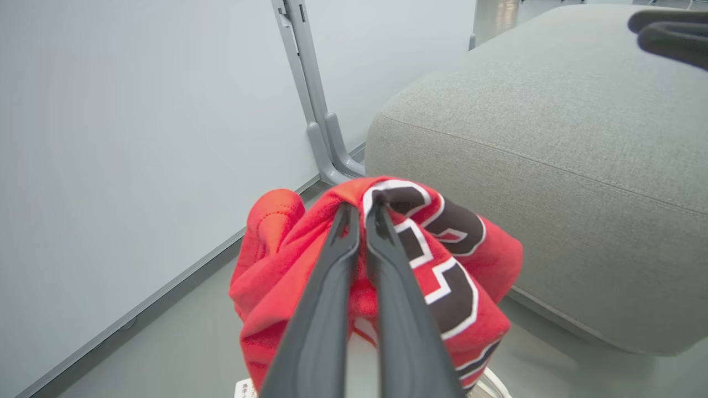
Operator: What's the spatial distance between pixel (558, 202) and pixel (613, 43)? I need it in centimeters.
Robot: 43.8
Operator: When you look at this photo, can you tell me which of the two, pixel (236, 193) or pixel (501, 169), is positioned farther away from the camera that took it?
Robot: pixel (236, 193)
Operator: How far back from the lens is pixel (613, 43)? I need it in centimeters.
Robot: 50.4
Operator: Need the closer of pixel (558, 202) and pixel (423, 145) to the camera.
Robot: pixel (558, 202)
Operator: What is the depth value of pixel (627, 215)? I need it in centimeters.
Robot: 28.5
Operator: I'd like to know the distance between pixel (501, 169) and pixel (236, 193). I need it in centimeters.
Robot: 55.0
Operator: Pixel (627, 215) from pixel (204, 308), distance? I need it in centimeters.
Robot: 76.3
